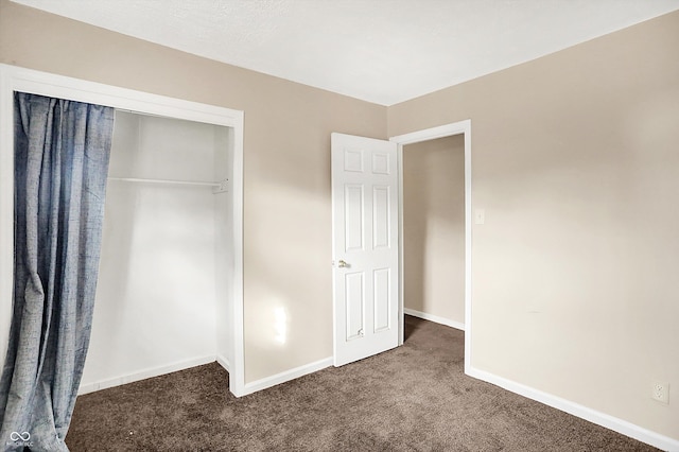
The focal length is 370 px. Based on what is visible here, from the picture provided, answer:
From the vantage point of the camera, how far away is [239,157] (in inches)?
112

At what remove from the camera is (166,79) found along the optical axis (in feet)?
8.28

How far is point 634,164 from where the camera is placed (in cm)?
230

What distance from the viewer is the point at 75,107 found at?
7.42 feet

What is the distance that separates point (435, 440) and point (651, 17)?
9.48ft

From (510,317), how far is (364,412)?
1371 millimetres

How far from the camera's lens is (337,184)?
3.35m

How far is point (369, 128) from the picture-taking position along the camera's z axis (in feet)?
12.3

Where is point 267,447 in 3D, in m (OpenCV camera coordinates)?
(-0.43, 1.34, 2.21)

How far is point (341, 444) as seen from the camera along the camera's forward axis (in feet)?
7.34

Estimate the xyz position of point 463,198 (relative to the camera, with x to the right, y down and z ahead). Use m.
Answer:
(1.53, -0.33, 4.52)

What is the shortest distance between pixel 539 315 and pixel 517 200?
2.93 feet

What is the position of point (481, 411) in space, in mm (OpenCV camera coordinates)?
(1008, 1317, 2598)

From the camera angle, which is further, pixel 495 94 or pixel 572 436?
pixel 495 94

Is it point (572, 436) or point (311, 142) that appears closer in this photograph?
point (572, 436)

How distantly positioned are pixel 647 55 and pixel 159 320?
4114 mm

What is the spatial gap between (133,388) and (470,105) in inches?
145

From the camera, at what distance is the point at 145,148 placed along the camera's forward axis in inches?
126

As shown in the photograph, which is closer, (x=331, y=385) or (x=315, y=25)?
(x=315, y=25)

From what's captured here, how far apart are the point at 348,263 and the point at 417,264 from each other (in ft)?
6.36

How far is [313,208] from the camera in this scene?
329cm
